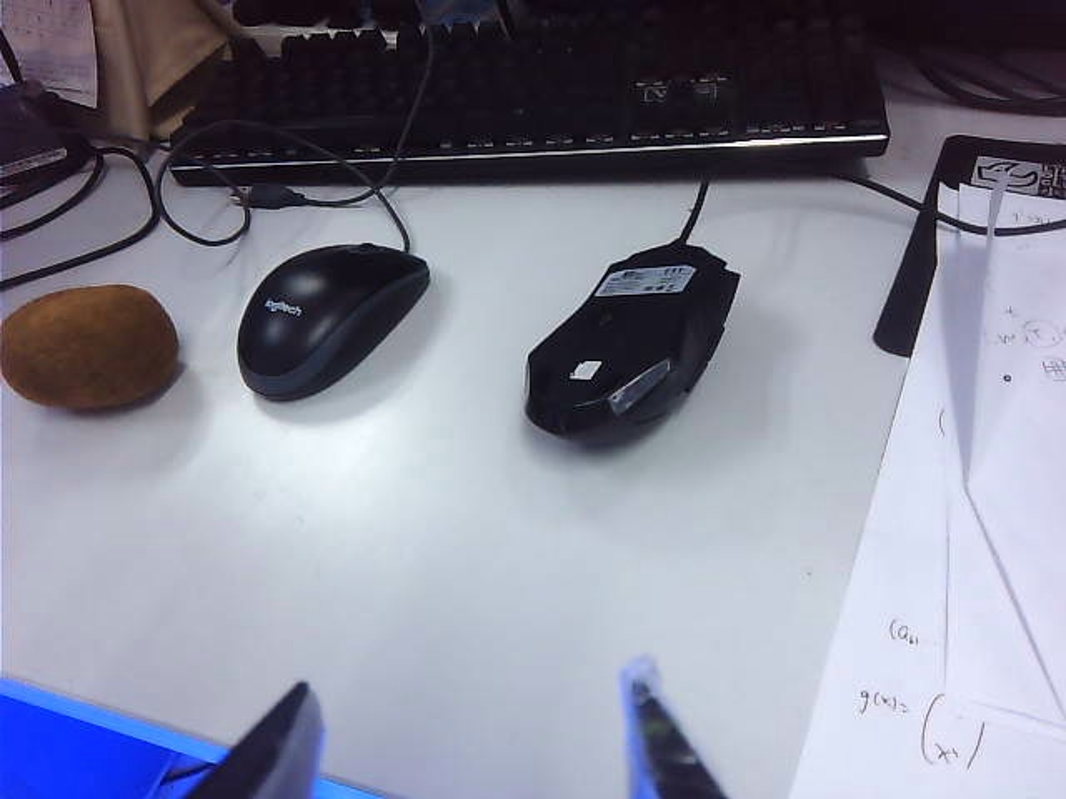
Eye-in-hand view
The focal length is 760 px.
[request] When the kiwi is dragged toward the photo's centre, which side of it trails, right or left?
[reply] left
[request] After trading the spots of the kiwi and the corded mouse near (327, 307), which way would the corded mouse have moved in the picture, left or right?
[reply] left
[request] To set a cup down as far from the corded mouse as possible, which side of the image should it go on, left or right?
[reply] right
